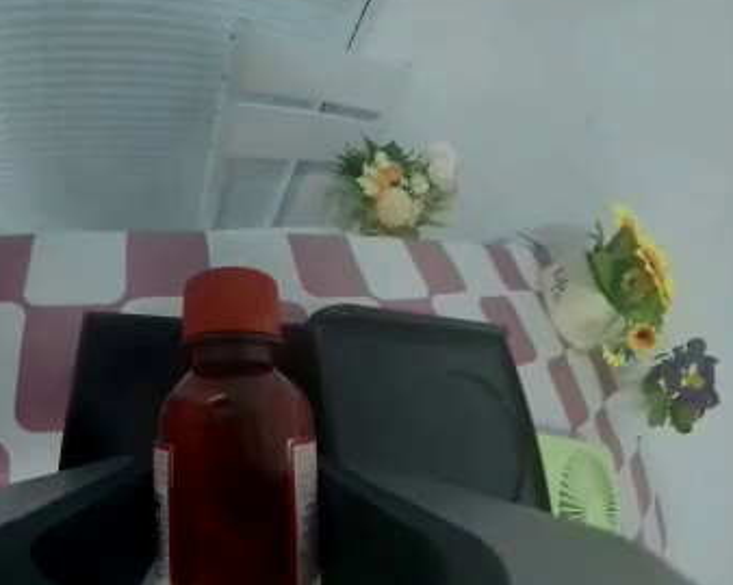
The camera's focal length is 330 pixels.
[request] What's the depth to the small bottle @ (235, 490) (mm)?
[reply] Roughly 68 mm.
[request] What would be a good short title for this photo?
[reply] Gripper at a Flower-Decked Table
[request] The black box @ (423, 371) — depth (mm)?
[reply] Roughly 185 mm.
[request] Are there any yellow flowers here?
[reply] Yes, on the right.
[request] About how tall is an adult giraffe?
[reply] An adult giraffe usually stands about 4.3 to 5.5 metres tall.
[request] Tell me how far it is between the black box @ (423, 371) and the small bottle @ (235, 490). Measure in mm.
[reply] Roughly 132 mm.
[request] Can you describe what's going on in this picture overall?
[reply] A dark red bottle with a red cap is held up close between the gripper's fingers, in front of black, box-like objects on a table with a checkered cover. Flower arrangements and a light green basket-like item sit around the table. Behind them are a pale wall, a white chair-like frame and what look like window blinds.
